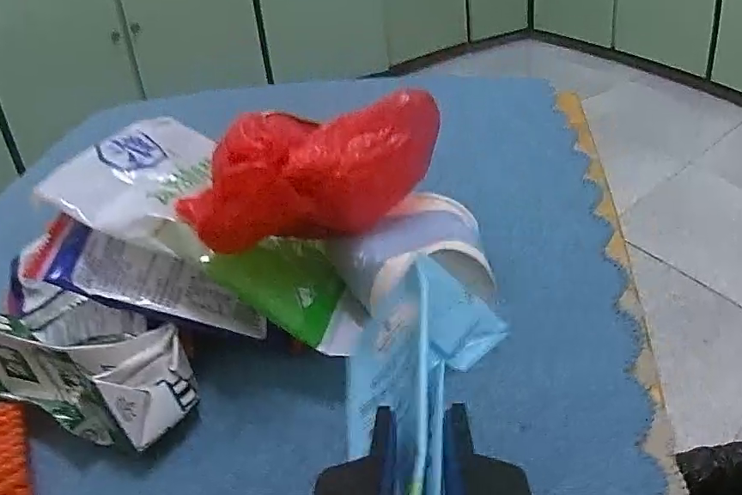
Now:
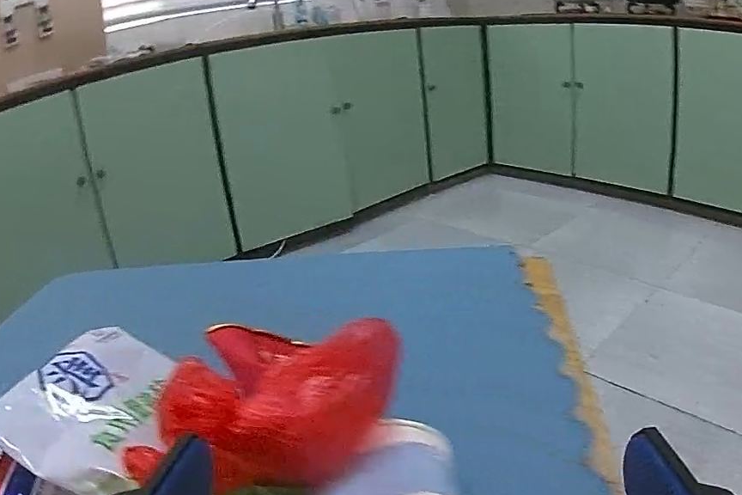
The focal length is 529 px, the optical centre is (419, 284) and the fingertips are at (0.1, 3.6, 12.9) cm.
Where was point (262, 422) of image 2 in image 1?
[312, 164]
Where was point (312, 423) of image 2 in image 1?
[356, 170]
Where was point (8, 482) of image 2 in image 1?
[59, 246]
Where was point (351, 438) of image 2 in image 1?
[389, 193]
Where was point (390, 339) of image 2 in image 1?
[431, 108]
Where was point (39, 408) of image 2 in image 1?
[97, 175]
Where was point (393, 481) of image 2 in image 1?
[425, 235]
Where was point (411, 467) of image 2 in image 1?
[442, 227]
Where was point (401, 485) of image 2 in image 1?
[432, 237]
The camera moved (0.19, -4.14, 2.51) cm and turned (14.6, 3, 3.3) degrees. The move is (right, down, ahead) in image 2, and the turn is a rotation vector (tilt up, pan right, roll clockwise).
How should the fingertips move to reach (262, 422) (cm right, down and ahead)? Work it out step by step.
Same point in image 1: (312, 164)
Lens distortion: too large to triangulate
Depth by eye ≈ 17.7 cm
Right of the camera ≈ -5.6 cm
Down from the camera ≈ 4.9 cm
Offset = (right, down, depth) - fingertips = (-5.6, 4.9, 17.7) - (0.1, 3.6, 12.9) = (-5.7, 1.3, 4.8) cm
Between the fingers? no
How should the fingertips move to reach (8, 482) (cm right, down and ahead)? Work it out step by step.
Same point in image 1: (59, 246)
Lens distortion: too large to triangulate
Depth by eye ≈ 15.7 cm
Right of the camera ≈ -17.0 cm
Down from the camera ≈ 8.2 cm
Offset = (right, down, depth) - fingertips = (-17.0, 8.2, 15.7) - (0.1, 3.6, 12.9) = (-17.1, 4.6, 2.8) cm
Between the fingers? no
